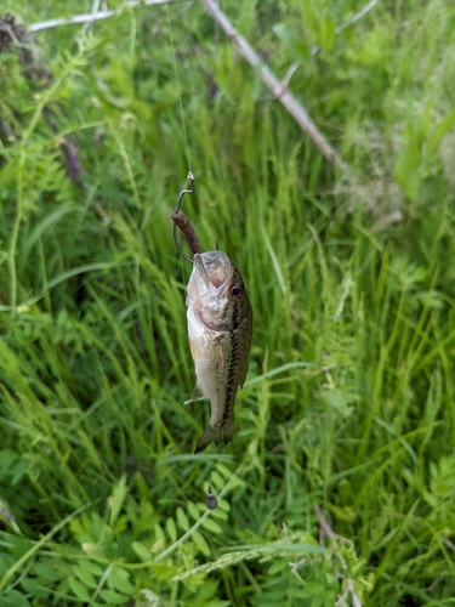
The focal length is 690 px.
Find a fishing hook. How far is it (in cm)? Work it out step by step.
Position in the image: (177, 210)
Opposite edges: (180, 254), (189, 171)
Size in the image = √((189 − 180)² + (254 − 171)²) = 83 px
Real size ≈ 4.9 cm
Depth = focal length × real size / size in the image = 690 × 4.9 / 83 = 40.7 cm
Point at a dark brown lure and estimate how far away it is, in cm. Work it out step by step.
Position in the image: (187, 231)
Opposite edges: (176, 211), (198, 251)
Size in the image = √((198 − 176)² + (251 − 211)²) = 46 px
Real size ≈ 2.6 cm
Depth = focal length × real size / size in the image = 690 × 2.6 / 46 = 39.0 cm
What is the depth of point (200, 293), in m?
0.472
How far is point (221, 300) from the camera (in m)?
0.476
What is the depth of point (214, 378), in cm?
49.4
